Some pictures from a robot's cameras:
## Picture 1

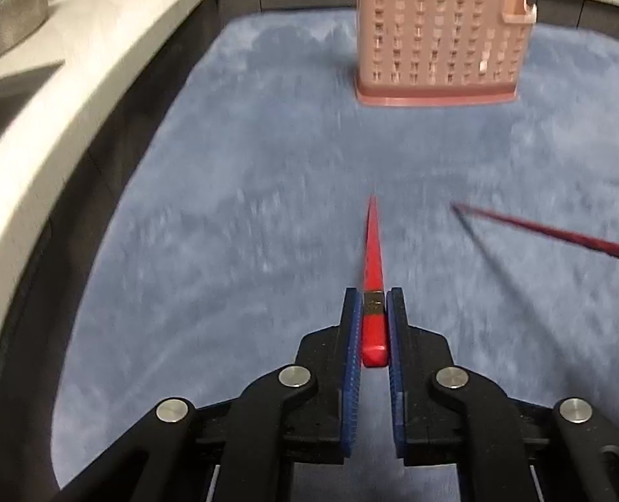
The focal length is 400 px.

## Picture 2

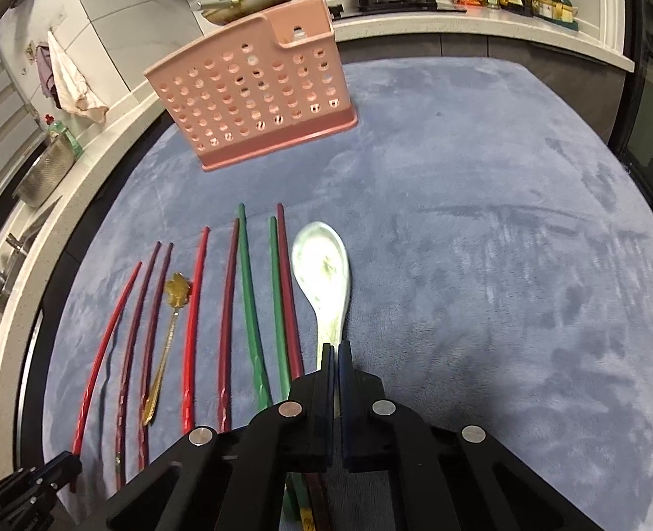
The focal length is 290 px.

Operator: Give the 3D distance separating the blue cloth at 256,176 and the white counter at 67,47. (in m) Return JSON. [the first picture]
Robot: {"value_m": 0.411}
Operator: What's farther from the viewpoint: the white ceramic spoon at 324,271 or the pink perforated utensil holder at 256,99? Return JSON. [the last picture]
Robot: {"value": "pink perforated utensil holder"}
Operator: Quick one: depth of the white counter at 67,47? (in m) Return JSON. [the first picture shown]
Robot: {"value_m": 0.466}
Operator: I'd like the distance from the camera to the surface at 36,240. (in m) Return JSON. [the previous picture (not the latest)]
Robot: {"value_m": 0.307}
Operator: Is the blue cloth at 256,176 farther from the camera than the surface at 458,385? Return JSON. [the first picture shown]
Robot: {"value": true}
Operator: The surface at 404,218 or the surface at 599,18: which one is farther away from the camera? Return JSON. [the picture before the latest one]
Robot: {"value": "surface at 599,18"}
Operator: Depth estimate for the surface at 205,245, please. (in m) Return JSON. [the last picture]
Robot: {"value_m": 0.233}
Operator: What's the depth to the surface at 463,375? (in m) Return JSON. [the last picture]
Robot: {"value_m": 0.128}
